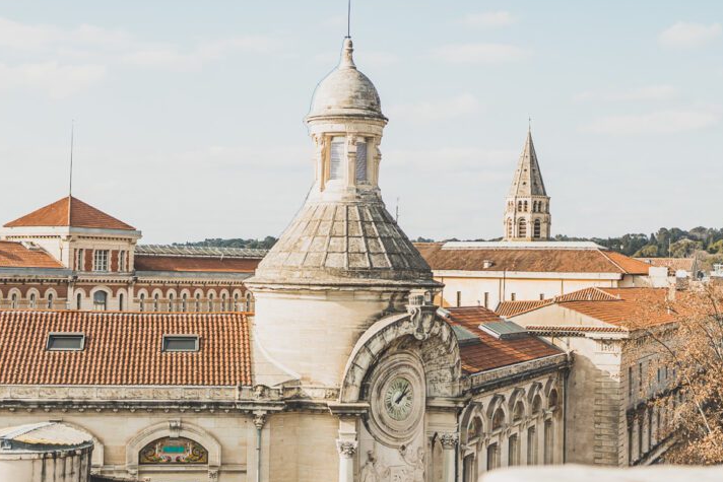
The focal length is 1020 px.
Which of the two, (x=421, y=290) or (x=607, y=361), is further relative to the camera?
(x=607, y=361)

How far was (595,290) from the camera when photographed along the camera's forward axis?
224ft

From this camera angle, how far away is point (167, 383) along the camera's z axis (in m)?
29.1

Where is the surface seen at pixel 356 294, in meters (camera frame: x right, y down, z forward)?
(-0.13, 1.57, 29.62)

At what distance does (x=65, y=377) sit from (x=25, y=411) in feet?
5.26

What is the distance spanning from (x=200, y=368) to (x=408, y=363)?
6.16 meters

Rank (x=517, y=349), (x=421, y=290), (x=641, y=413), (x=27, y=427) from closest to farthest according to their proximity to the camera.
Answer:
1. (x=27, y=427)
2. (x=421, y=290)
3. (x=517, y=349)
4. (x=641, y=413)

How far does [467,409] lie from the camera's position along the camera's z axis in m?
32.9

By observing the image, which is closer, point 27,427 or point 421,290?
point 27,427

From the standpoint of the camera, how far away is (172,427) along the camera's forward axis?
28.4 m

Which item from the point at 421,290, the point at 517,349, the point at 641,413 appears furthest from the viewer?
the point at 641,413

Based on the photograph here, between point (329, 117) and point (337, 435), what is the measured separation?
10.4 meters

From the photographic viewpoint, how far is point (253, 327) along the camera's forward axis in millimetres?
31942

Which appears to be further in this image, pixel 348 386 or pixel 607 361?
pixel 607 361

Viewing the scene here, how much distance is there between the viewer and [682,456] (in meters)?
42.5

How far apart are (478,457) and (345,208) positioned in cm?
974

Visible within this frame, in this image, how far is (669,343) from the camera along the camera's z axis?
52846 mm

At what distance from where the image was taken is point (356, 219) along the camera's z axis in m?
31.7

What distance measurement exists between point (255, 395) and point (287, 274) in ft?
12.3

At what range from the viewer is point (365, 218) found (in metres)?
31.9

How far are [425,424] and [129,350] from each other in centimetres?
923

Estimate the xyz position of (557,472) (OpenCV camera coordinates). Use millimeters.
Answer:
(986, 1162, 5078)

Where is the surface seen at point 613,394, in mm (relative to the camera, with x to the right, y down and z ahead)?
(10980, 6674, 44091)
